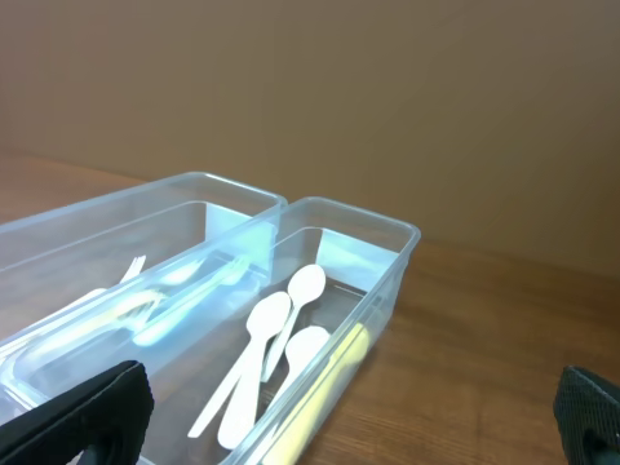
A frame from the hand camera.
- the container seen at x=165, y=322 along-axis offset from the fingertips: 8.1 in
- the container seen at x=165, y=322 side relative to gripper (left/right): left
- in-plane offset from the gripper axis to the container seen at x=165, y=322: 6.1 in to the left, 5.4 in down
